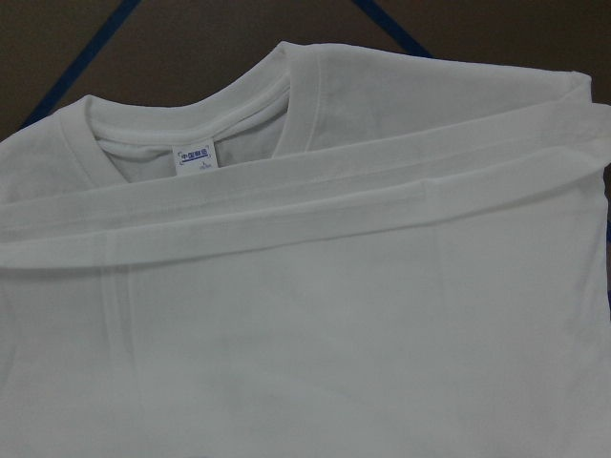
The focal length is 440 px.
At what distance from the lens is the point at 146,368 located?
0.329m

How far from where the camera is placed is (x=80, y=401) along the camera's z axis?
1.087ft

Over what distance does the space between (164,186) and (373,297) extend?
0.172m

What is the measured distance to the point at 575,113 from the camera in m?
0.300

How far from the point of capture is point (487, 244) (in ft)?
1.030

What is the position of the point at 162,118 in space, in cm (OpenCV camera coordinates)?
(-10.4, -7.9, 31.9)

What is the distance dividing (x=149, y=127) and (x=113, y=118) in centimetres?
2.8

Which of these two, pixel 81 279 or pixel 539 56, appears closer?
pixel 539 56

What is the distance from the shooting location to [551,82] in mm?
300

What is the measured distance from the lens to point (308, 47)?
31.3 cm

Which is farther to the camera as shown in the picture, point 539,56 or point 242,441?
point 242,441

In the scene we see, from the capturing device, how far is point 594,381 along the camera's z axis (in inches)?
12.39

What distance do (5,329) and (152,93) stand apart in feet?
0.684

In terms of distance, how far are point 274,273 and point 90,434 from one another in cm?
18.6

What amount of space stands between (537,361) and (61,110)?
0.390 m

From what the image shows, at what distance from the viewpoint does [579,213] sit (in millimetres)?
309

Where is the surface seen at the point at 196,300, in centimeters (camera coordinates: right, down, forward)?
(-8.1, 5.3, 32.5)

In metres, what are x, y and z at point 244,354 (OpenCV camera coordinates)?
(-0.046, 0.094, 0.326)

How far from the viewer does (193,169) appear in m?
0.321

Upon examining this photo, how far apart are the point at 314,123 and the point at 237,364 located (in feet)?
0.608
